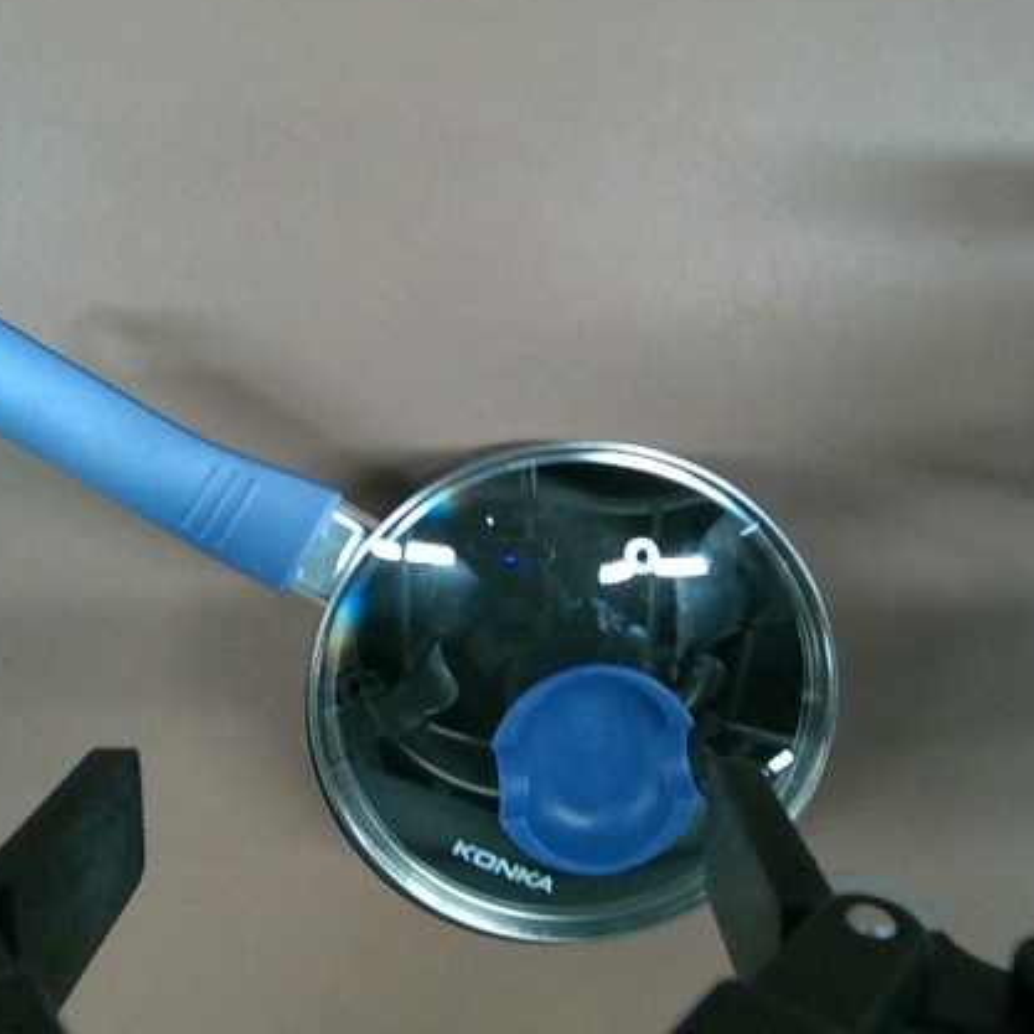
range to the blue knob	10.6 inches
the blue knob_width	2.1 inches
